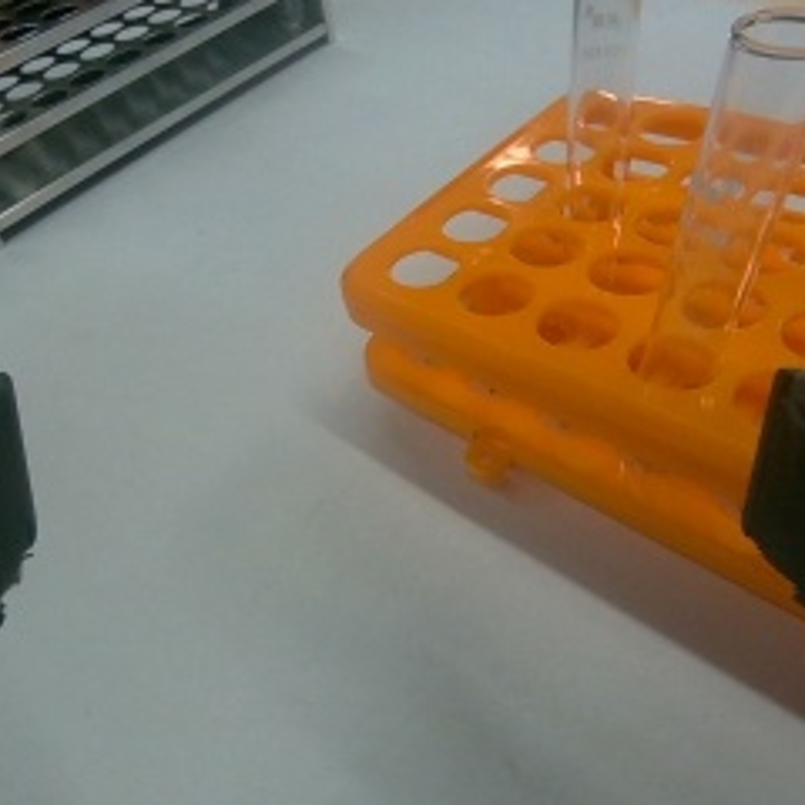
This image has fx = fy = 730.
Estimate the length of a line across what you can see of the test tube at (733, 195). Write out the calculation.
Physical size: about 1.4 cm
Edges: (691, 180), (776, 211)
Size in the image = sqrt((776 - 691)^2 + (211 - 180)^2) = 90 px
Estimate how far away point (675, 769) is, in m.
0.144
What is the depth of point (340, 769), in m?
0.156
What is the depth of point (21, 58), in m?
0.315
